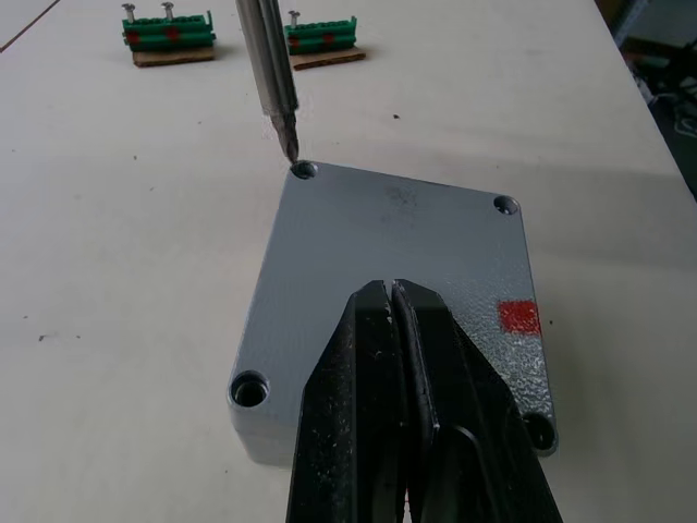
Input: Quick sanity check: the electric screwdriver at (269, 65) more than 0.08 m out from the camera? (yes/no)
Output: Yes.
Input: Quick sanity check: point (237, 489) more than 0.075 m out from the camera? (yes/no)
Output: Yes.
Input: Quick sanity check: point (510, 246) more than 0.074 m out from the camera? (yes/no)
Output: Yes.
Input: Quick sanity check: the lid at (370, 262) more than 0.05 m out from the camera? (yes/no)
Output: Yes.
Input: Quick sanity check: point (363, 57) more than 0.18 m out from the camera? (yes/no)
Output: Yes.
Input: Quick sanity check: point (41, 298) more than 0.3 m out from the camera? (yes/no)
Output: No.
